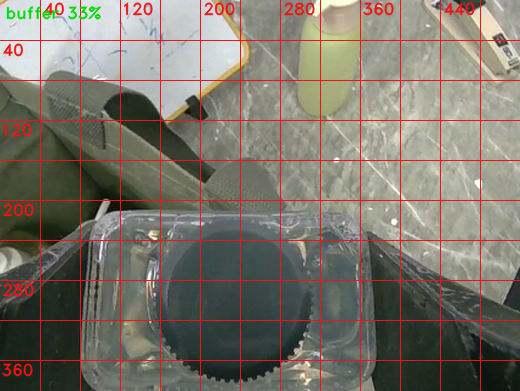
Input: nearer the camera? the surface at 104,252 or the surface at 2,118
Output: The surface at 104,252
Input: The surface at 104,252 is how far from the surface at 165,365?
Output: 31 mm
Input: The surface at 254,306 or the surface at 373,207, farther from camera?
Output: The surface at 373,207
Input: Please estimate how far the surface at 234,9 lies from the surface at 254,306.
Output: 605 mm
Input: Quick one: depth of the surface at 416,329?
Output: 97 mm
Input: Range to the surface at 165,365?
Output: 111 mm
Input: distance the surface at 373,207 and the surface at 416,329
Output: 458 mm
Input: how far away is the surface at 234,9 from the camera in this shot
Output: 639 mm
